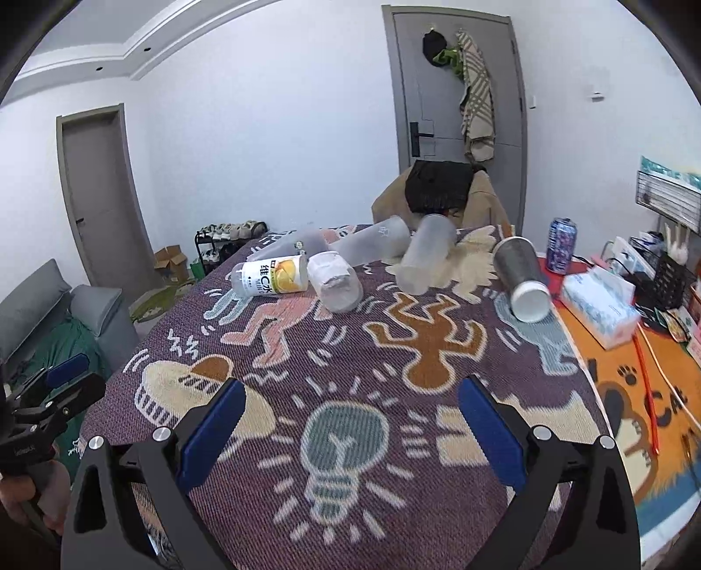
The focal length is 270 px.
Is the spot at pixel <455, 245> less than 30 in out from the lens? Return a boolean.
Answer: True
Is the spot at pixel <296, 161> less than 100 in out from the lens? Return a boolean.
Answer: True
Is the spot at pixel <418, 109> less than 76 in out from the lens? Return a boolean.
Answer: True
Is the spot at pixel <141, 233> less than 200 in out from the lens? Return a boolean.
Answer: True
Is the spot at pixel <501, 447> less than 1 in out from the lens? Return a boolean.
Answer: False
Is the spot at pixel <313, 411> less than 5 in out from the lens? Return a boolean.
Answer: False
